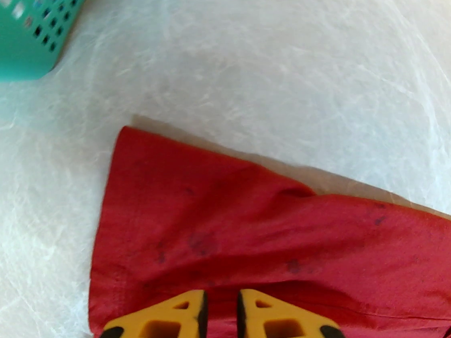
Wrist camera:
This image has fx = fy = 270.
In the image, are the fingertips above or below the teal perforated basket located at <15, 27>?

below

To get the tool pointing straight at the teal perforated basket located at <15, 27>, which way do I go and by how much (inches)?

3.1 to the left, 3.9 up

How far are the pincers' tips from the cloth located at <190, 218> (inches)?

2.2

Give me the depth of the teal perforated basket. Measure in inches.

3.1

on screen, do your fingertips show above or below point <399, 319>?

above

